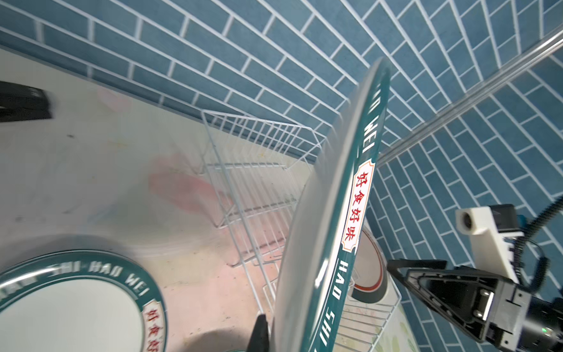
Q: How far is pixel (458, 73) from me, looking through this camera, in m?
A: 0.636 metres
Q: Quick one: depth of pixel (19, 42), in m?
A: 0.355 metres
Q: distance camera pixel (411, 56)
(Unit: m)
A: 0.556 metres
Q: how far away is pixel (104, 124) from the camera in this shot
(Unit: m)
A: 0.367 metres
